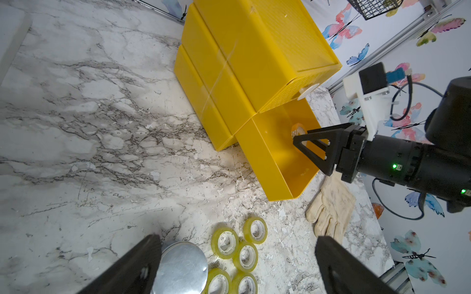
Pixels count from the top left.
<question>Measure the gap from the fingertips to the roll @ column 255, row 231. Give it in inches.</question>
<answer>10.9 inches</answer>
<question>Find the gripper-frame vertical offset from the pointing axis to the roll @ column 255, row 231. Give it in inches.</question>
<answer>8.3 inches down</answer>
